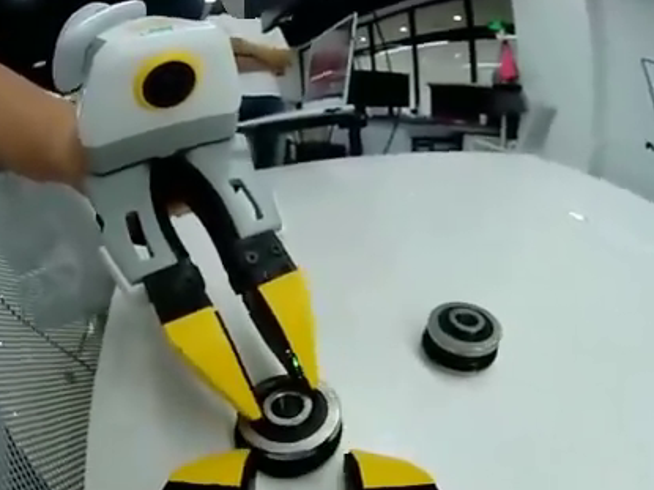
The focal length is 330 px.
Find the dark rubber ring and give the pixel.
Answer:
(286,467)

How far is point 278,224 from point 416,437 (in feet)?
0.36

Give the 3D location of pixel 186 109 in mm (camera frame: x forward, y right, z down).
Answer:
(115, -53, -55)

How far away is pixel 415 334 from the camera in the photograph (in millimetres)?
183

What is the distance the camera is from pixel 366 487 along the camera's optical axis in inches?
2.90

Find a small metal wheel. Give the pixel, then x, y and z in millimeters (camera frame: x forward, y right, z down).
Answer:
(290, 424), at (108, -13, 65)

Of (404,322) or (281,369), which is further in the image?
(404,322)

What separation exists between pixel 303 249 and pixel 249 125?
52.7 centimetres

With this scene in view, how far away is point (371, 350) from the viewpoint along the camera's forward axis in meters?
0.17

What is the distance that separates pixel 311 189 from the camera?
0.48 metres

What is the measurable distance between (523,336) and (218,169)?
0.19 metres

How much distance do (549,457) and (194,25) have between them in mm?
230

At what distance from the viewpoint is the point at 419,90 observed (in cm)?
366.9

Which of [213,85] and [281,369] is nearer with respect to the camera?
[213,85]

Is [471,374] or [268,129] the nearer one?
[471,374]

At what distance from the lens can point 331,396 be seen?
123 mm

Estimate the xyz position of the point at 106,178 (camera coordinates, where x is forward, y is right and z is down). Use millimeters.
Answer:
(117, -92, -31)

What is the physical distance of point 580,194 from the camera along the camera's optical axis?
20.82 inches

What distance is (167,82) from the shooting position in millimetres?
104
